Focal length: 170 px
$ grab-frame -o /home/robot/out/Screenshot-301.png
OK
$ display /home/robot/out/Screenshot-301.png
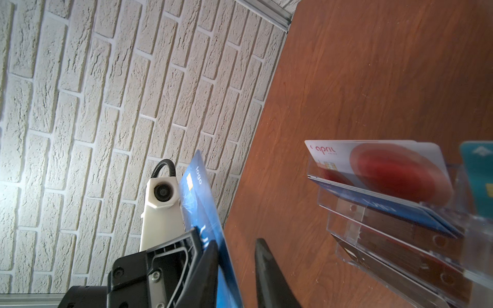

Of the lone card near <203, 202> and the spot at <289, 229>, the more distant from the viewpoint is the spot at <289, 229>.
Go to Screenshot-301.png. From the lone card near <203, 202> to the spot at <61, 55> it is 580 mm.
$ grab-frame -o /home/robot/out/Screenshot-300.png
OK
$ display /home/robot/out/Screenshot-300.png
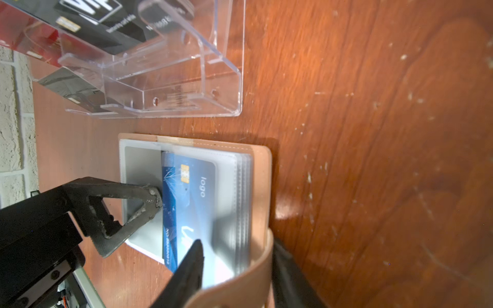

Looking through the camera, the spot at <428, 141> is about 61 mm away.
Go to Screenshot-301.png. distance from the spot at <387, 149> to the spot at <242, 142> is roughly 530 mm
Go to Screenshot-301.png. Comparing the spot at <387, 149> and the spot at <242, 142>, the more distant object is the spot at <242, 142>.
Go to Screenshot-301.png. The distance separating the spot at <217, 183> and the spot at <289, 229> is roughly 361 mm.
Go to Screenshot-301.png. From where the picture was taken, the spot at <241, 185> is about 550 mm away.
